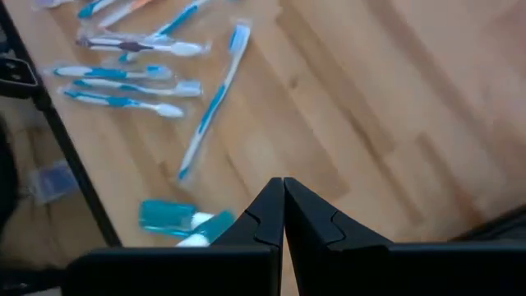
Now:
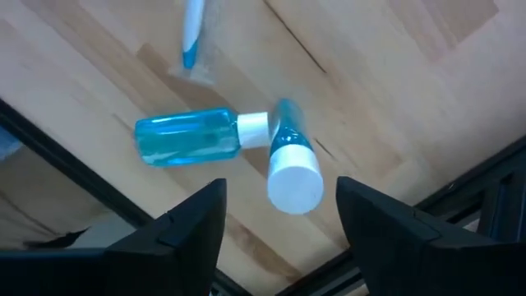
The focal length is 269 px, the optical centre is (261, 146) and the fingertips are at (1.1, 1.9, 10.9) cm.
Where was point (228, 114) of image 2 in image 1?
[191, 212]
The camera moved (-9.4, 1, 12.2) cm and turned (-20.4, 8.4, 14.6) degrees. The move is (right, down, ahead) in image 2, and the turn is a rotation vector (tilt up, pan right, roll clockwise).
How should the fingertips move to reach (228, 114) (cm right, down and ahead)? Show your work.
In image 1: (191, 212)
Lens distortion: small
Without the rotation = (191, 212) rotated by (20.4, -8.4, -14.6) degrees = (158, 137)
Disparity in x = 158 − 228 = -70 px
Pixels from centre = 158 − 261 = -103 px
Depth = (focal length × move right − pixels from centre × move ahead) / disparity = (269 × (-9.4) − (-103) × 12.2) / (-70) = (-2528.6 − (-1256.6)) / (-70) = -1272 / (-70) = 18.2 cm
Right of the camera = (x − centre x) × depth / focal length = (228 − 261) × 18.2 / 269 = -2.2 cm
Down from the camera = (y − centre y) × depth / focal length = (114 − 146) × 18.2 / 269 = -2.2 cm
From the fingertips = (right, down, depth) − fingertips = (-2.2, -2.2, 18.2) − (1.1, 1.9, 10.9) = (-3.3, -4.1, 7.3) cm
Between the fingers? no
